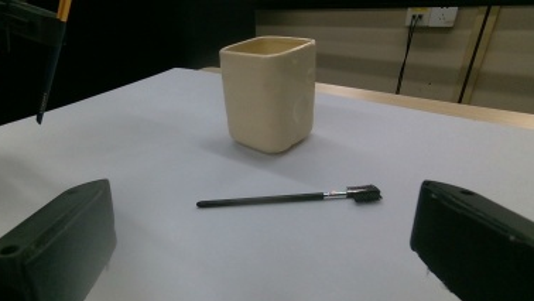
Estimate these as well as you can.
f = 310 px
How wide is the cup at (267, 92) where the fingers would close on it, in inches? 3.9 in
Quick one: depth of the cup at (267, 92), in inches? 11.7 in
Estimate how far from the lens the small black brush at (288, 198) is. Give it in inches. 10.8 in
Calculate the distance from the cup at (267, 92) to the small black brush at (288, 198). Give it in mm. 105 mm
